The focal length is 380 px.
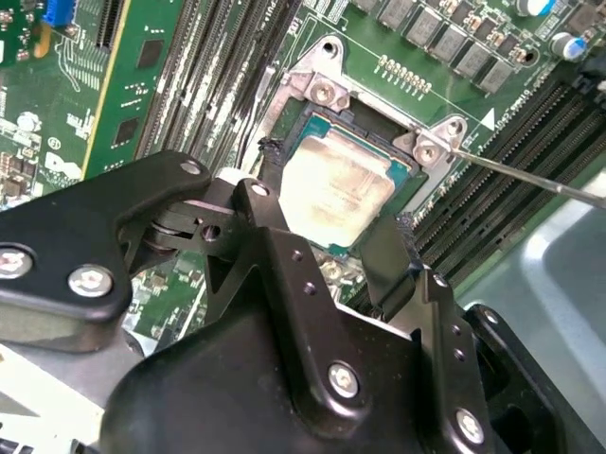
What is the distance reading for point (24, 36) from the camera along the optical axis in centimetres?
11.6

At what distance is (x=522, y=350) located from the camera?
0.342 ft

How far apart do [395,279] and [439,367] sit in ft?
0.161

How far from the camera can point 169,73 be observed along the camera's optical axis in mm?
134

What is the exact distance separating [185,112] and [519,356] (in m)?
0.136

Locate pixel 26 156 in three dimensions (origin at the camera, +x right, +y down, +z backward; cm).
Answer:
(-11.9, -3.0, -16.1)

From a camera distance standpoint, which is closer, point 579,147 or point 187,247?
point 187,247

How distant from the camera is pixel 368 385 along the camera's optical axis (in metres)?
0.064

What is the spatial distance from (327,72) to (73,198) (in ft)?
0.308

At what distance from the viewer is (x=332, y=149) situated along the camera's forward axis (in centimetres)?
14.3

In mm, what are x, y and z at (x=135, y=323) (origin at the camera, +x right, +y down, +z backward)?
(-96, 57, -218)

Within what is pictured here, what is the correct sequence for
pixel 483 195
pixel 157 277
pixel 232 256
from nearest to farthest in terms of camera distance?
pixel 232 256, pixel 483 195, pixel 157 277

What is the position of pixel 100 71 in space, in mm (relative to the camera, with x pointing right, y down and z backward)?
(-75, -58, -139)

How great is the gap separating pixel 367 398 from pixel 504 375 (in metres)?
0.056

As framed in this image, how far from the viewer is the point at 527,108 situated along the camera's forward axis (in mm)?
137

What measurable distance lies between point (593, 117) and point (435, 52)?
0.066m

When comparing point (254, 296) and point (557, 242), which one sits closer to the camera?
point (254, 296)

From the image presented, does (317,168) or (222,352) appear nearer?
(222,352)

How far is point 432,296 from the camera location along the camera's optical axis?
0.106m

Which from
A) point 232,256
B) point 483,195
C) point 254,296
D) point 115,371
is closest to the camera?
point 115,371

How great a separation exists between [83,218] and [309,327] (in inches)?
1.85

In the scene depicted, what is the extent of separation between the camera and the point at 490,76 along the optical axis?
0.417 ft

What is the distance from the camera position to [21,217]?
0.064 meters
